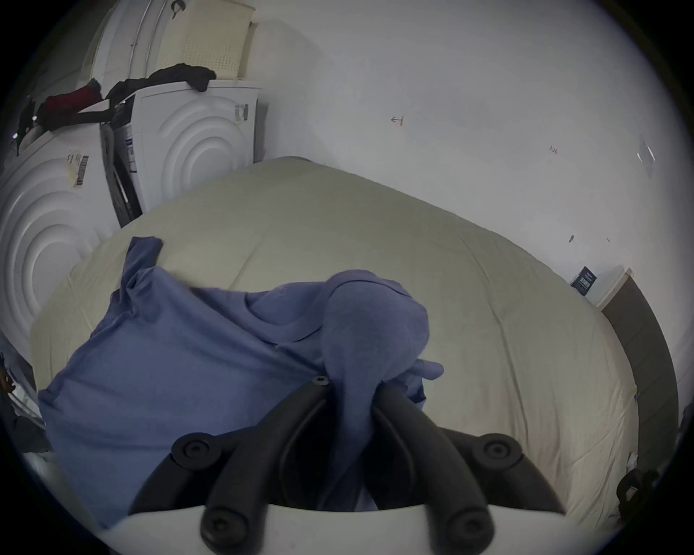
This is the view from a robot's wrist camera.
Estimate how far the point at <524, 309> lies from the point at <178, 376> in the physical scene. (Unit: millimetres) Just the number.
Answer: 614
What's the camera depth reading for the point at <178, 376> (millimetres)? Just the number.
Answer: 142
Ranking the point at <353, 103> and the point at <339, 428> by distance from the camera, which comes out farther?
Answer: point at <353, 103>
